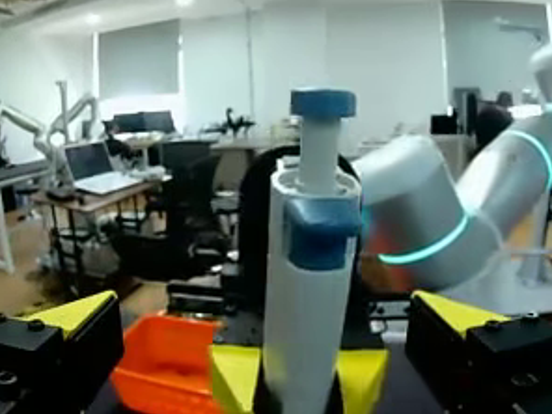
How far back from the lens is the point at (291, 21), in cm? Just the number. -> 475.6
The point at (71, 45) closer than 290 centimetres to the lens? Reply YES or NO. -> NO
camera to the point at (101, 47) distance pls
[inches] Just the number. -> 214.4
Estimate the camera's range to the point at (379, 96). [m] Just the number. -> 4.807
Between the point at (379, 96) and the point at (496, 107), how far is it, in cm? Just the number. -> 154.3
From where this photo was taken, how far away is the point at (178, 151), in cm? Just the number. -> 403.6
